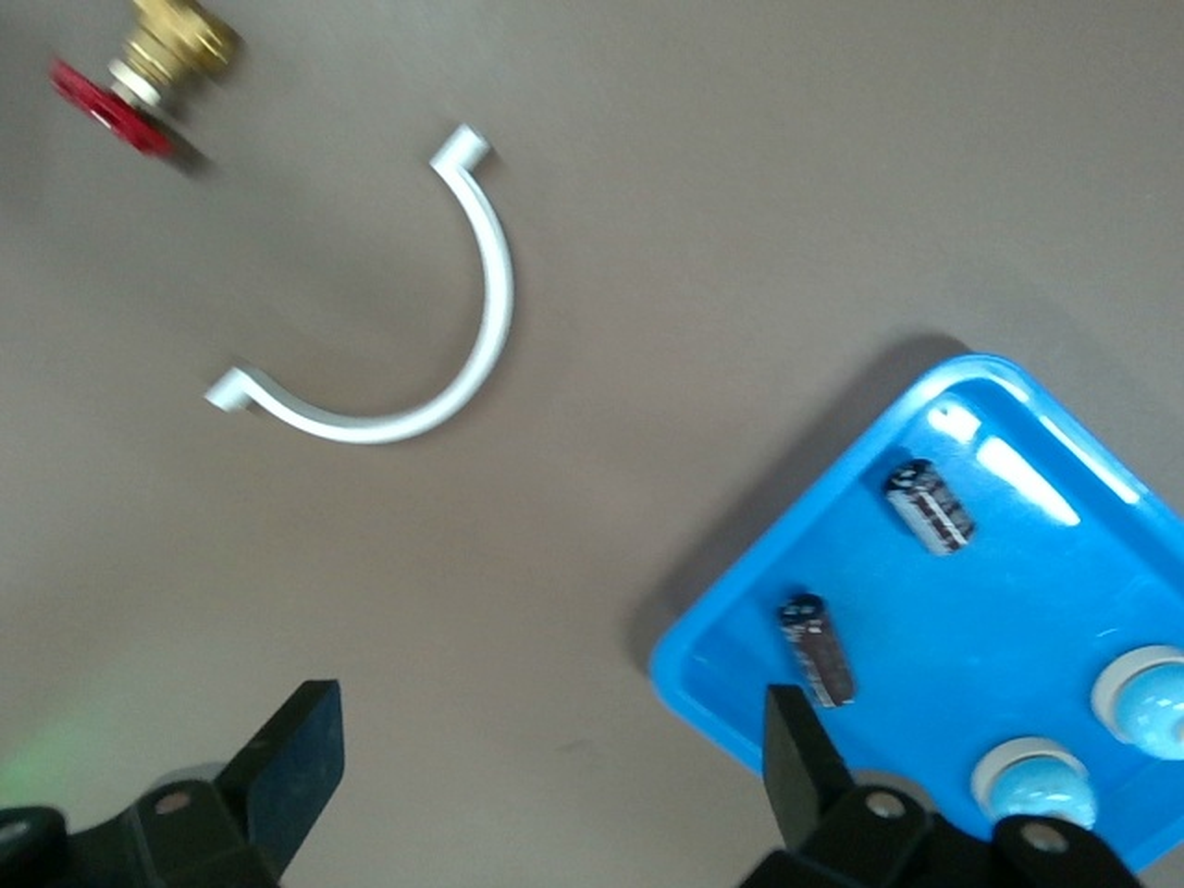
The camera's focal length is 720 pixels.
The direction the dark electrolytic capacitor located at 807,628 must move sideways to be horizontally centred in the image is left.
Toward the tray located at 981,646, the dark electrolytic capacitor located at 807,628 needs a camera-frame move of 11.5 cm right, 1.9 cm down and 3.1 cm forward.
